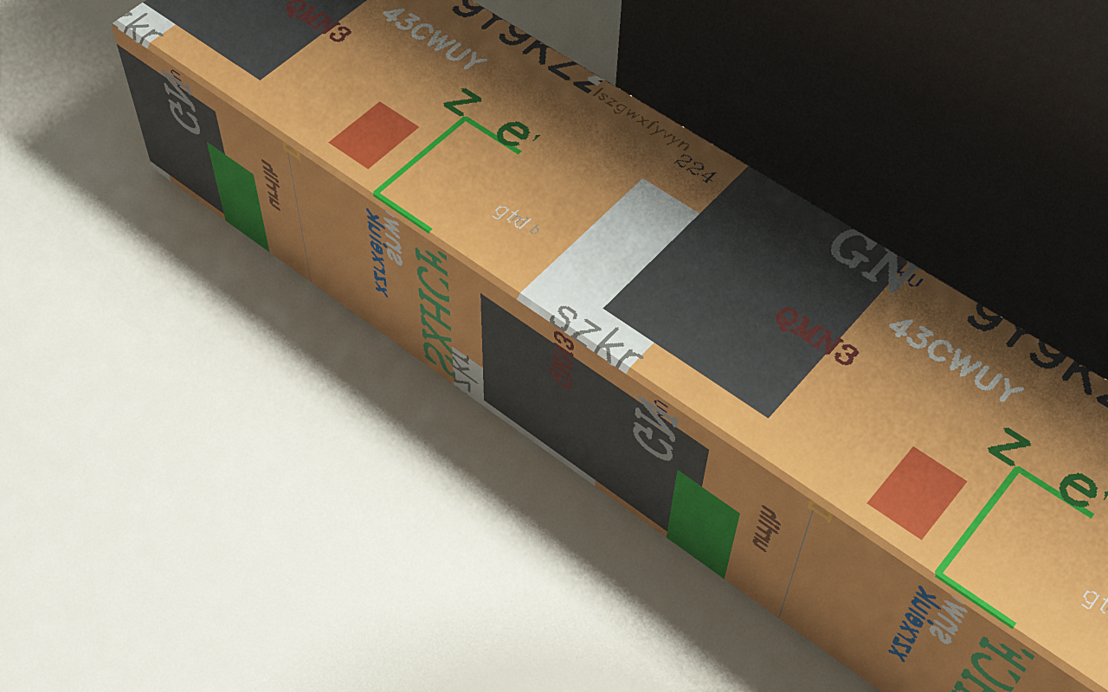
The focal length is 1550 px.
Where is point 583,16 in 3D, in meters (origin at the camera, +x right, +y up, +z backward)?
(0.006, 0.066, -0.309)

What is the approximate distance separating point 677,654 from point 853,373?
0.165 feet

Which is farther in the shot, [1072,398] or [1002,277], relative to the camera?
[1002,277]

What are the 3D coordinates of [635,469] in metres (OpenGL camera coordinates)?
(0.012, -0.018, -0.233)

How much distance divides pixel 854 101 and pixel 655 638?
0.089 metres

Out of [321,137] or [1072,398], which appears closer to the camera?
[1072,398]

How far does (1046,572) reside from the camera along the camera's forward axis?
19.9 cm

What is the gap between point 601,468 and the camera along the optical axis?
0.240 meters

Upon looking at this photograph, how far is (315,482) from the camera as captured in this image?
246mm

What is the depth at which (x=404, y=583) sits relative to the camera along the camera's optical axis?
23.6 cm

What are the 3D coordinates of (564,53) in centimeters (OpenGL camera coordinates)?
(0.2, 5.7, -30.3)

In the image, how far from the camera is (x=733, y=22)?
0.248m

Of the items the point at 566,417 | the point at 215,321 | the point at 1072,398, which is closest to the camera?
the point at 1072,398

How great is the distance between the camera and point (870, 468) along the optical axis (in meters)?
0.207

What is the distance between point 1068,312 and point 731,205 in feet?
0.191

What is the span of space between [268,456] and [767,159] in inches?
3.84

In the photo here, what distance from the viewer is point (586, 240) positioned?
0.229 meters

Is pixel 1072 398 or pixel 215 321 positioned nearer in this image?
pixel 1072 398

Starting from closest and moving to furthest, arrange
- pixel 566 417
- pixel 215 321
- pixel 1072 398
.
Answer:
pixel 1072 398 < pixel 566 417 < pixel 215 321

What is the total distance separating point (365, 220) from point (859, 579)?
9.1 centimetres

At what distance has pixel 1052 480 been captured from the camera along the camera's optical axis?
0.207 metres

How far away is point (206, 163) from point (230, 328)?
2.9cm

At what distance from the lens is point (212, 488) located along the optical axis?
0.245 metres
